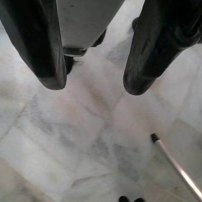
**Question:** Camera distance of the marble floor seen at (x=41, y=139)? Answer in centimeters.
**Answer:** 59.6 cm.

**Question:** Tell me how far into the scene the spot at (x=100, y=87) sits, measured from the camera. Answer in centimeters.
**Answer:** 64.4 cm.

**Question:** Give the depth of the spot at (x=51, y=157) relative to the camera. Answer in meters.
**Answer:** 0.608 m.

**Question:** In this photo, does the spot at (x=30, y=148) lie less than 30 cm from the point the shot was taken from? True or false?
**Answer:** False.

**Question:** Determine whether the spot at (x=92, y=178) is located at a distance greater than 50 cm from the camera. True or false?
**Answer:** True.

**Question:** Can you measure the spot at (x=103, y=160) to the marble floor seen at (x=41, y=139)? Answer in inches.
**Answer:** 9.9 in.

